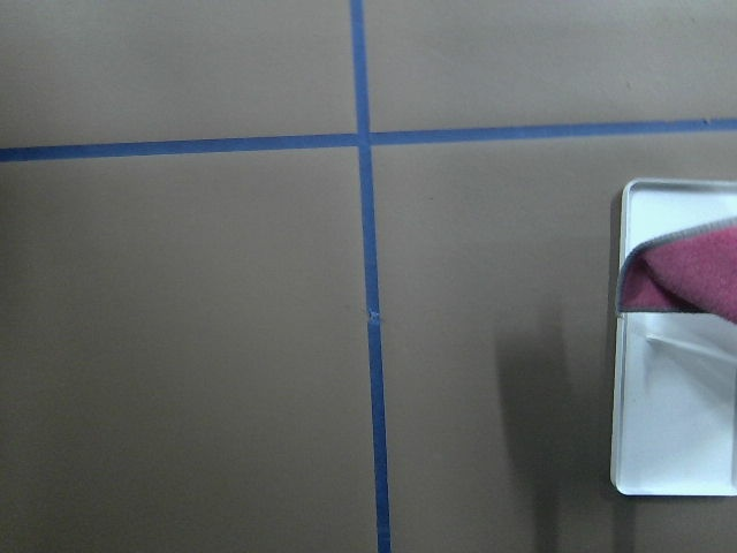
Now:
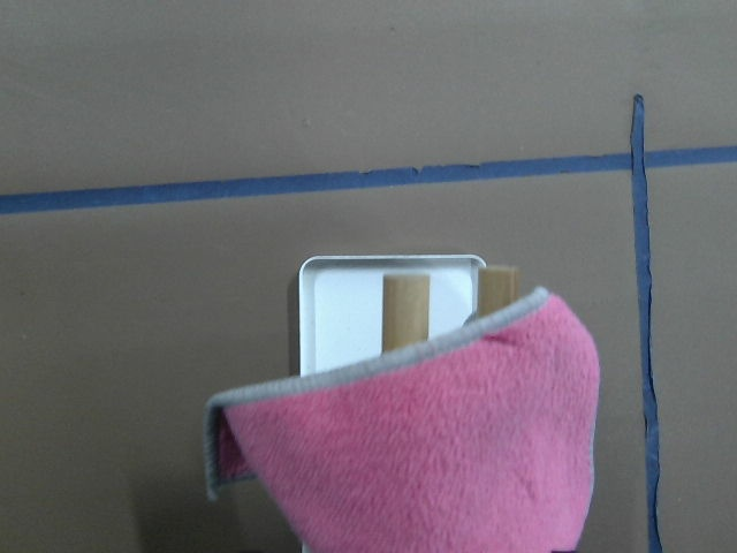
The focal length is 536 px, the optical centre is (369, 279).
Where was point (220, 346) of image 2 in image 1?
[562, 242]
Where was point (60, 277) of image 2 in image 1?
[458, 188]
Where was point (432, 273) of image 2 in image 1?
[714, 197]
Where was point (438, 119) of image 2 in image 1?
[723, 85]
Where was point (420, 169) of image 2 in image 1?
[709, 121]
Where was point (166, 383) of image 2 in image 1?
[524, 266]
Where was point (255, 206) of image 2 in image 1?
[592, 143]
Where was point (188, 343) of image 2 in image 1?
[540, 239]
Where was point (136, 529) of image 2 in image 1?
[496, 370]
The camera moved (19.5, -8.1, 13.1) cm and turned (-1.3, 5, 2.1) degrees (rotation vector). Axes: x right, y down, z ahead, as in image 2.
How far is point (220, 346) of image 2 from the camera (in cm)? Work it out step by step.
In image 1: (562, 242)
Lens distortion: small
Corrected for the turn = (562, 242) rotated by (1.3, -5, -2.1) degrees = (509, 225)
Parallax in x = 509 - 220 = 289 px
Pixels from centre = 509 - 369 = 140 px
Depth = (focal length * move right - pixels from centre * move ahead) / parallax = (536 * 19.5 - 140 * 13.1) / 289 = (10452 - 1834) / 289 = 8618 / 289 = 29.8 cm
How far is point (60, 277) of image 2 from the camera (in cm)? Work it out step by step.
In image 1: (458, 188)
Lens distortion: small
Corrected for the turn = (458, 188) rotated by (1.3, -5, -2.1) degrees = (407, 174)
Parallax in x = 407 - 60 = 347 px
Pixels from centre = 407 - 369 = 38 px
Depth = (focal length * move right - pixels from centre * move ahead) / parallax = (536 * 19.5 - 38 * 13.1) / 347 = (10452 - 497.8) / 347 = 9954.2 / 347 = 28.7 cm
